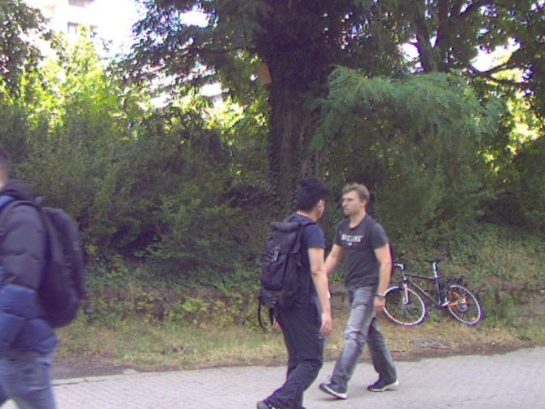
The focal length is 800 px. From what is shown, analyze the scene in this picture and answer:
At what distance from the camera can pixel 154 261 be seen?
11.0m

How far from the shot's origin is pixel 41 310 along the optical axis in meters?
3.41

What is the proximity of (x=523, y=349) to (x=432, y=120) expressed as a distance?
9.42ft

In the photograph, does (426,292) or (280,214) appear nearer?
(280,214)

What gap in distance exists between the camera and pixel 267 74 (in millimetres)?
12592

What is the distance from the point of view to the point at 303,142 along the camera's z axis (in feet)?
36.2

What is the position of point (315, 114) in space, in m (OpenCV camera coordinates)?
(0.52, -1.16, 11.25)

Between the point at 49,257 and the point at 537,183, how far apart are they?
40.7 ft

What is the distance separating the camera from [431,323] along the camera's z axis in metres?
11.5

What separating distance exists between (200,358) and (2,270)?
5182 mm

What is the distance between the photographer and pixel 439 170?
13.8 metres

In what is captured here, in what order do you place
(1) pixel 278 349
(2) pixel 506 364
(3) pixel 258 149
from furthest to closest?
(3) pixel 258 149 → (2) pixel 506 364 → (1) pixel 278 349

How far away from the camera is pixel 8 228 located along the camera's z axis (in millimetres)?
3421

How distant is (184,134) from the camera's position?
11508mm

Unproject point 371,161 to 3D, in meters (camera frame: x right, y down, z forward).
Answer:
(1.55, -0.68, 14.17)

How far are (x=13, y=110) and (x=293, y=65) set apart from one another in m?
4.18

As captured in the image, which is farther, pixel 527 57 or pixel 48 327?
pixel 527 57

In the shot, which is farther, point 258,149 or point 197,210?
point 258,149

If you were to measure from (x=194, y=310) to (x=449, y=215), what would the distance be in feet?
18.6

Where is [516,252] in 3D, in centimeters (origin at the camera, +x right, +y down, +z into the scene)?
(381, 76, 1433)

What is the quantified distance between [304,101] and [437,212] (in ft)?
11.4

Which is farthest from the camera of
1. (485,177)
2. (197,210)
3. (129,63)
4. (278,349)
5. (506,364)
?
(485,177)

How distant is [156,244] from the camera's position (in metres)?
11.2
